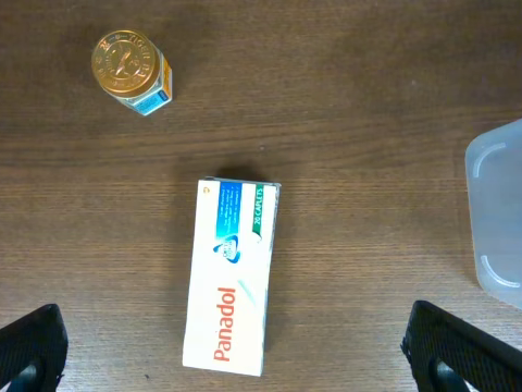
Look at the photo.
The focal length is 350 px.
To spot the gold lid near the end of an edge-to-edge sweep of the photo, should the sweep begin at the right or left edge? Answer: right
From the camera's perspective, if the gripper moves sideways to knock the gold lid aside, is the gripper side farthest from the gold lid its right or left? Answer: right
